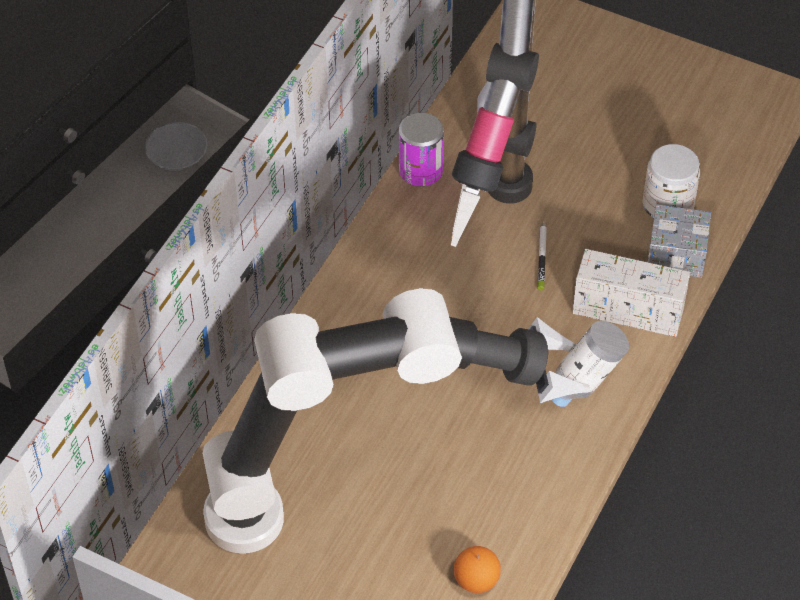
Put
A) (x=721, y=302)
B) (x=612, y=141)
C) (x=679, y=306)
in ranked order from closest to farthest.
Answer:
(x=679, y=306), (x=612, y=141), (x=721, y=302)

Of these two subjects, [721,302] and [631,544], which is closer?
[631,544]

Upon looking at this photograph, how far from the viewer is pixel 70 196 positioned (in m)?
4.01

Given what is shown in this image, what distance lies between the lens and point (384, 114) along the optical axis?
12.428 feet

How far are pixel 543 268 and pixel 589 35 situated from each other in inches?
21.32

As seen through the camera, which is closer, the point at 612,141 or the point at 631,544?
the point at 612,141

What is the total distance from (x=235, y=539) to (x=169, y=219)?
1034 mm

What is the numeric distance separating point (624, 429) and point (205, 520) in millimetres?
656

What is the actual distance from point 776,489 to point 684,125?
0.78 metres

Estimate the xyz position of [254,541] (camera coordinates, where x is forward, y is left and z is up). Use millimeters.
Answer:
(3017, 213, -353)

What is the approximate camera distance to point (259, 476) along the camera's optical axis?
115.33 inches

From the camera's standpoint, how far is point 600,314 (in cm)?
328.3

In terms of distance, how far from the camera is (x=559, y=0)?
3.72 m

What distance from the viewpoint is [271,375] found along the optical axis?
8.983 feet

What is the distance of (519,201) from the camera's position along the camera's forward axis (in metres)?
3.44

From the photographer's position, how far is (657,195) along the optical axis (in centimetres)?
336.5

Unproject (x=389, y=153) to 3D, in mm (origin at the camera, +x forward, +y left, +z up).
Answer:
(3899, 20, 277)

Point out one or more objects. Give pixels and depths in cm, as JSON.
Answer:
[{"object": "can", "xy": [421, 149], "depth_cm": 338.2}, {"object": "pen", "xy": [542, 257], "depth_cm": 335.8}]
